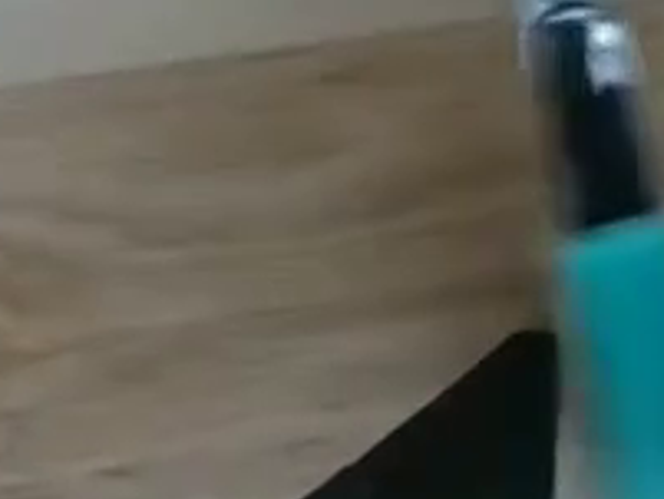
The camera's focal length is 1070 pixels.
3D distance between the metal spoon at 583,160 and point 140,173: 4.0 centimeters
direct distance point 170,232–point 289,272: 1.1 centimeters
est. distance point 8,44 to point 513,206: 4.6 centimeters
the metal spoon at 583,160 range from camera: 9.6 centimeters
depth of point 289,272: 10.6 centimeters
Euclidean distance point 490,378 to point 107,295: 3.7 centimeters
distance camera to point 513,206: 10.2 centimeters
